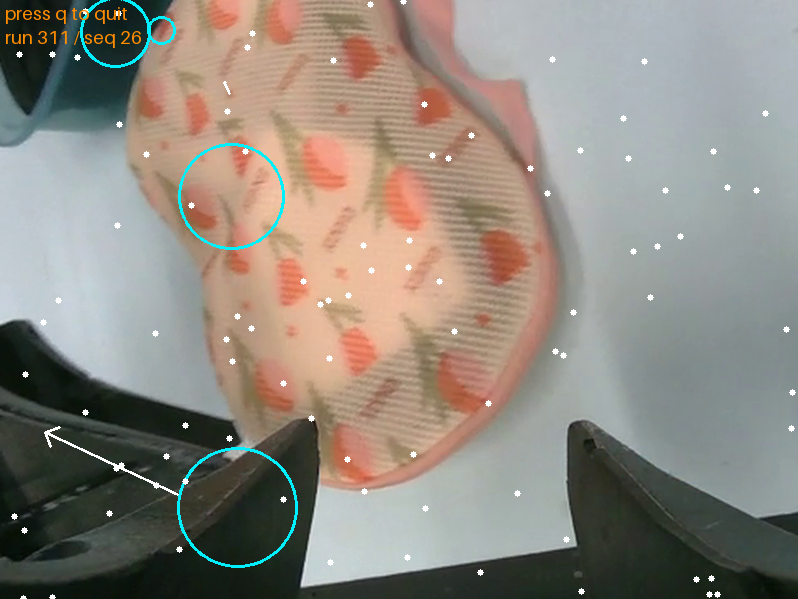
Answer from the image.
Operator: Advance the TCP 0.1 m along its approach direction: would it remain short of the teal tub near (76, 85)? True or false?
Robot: true
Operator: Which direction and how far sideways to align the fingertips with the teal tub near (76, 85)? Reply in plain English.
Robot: I'd say 0.234 m to the left.
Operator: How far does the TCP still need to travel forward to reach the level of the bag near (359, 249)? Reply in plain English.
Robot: The bag near (359, 249): 0.139 m.
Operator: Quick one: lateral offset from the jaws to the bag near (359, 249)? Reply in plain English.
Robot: It's 0.038 m to the left.
